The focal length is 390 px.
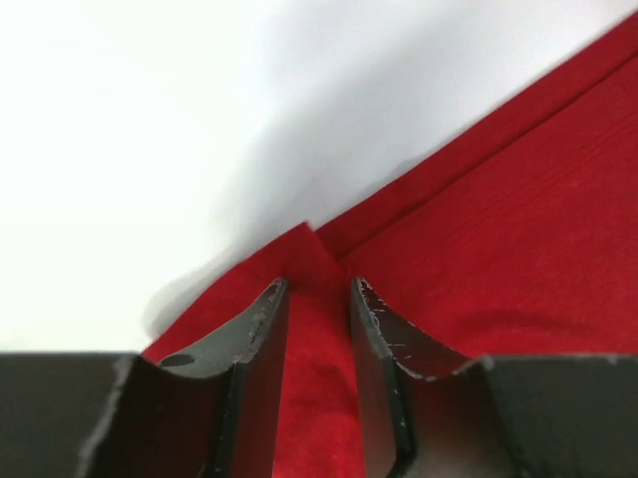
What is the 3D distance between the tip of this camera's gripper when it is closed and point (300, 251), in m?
0.015

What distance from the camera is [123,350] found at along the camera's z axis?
17.6 cm

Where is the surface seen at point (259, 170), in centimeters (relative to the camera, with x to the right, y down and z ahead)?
(-2.5, -2.8, 15.9)

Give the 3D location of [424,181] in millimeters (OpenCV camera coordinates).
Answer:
(42, -23, 159)

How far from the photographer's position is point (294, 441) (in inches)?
6.77

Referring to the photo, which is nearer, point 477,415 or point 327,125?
point 477,415

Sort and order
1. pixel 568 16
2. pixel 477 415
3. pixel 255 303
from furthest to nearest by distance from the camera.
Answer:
pixel 568 16, pixel 255 303, pixel 477 415

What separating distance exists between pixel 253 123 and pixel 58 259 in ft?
0.339

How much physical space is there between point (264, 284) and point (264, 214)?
0.029 meters

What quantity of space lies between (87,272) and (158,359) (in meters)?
0.049

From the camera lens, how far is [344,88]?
151 mm

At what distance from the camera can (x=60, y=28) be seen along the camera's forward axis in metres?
0.150

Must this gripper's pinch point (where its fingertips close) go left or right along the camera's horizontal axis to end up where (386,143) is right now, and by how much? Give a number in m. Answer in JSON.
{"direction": "right", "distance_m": 0.028}

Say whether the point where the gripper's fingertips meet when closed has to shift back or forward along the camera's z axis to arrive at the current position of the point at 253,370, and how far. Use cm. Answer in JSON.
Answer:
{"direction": "back", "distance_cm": 7.8}

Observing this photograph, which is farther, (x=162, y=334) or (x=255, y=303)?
(x=162, y=334)

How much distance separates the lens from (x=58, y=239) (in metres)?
0.166

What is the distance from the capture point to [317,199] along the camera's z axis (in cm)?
16.0

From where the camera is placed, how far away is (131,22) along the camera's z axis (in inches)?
5.85

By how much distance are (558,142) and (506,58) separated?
3.9 centimetres

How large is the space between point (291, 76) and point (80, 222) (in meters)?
0.107

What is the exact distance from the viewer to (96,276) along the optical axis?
6.66 inches

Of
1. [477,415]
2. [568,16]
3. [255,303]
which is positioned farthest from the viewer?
[568,16]

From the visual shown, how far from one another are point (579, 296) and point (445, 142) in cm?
9.0

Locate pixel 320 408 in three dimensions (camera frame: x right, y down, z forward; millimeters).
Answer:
(0, 74, 171)

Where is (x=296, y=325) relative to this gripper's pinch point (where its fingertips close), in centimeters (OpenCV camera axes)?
(-0.8, 1.7, 1.1)

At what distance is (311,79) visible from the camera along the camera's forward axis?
15.1 centimetres
